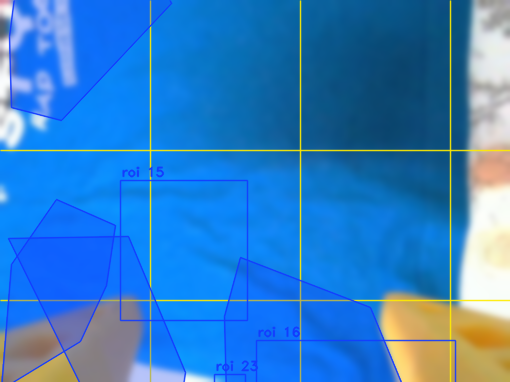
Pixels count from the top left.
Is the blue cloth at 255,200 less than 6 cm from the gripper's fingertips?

no

